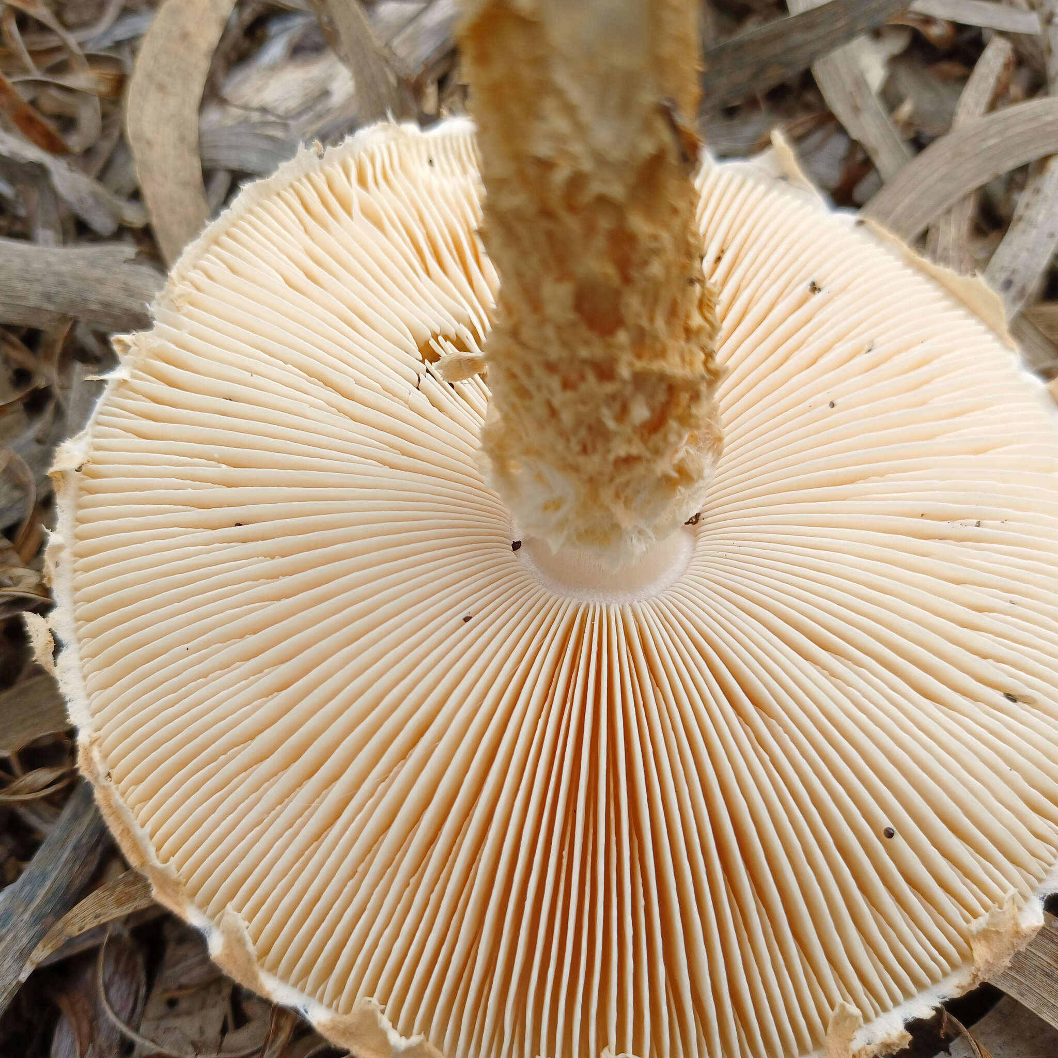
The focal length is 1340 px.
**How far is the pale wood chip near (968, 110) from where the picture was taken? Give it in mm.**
148 millimetres

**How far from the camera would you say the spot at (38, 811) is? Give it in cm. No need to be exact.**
12 centimetres

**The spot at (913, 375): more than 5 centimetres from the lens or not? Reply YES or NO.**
YES

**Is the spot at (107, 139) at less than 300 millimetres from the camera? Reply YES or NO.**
YES

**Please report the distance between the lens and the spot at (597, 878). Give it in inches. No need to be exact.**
4 inches

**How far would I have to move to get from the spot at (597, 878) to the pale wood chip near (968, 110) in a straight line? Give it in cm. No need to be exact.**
10 centimetres

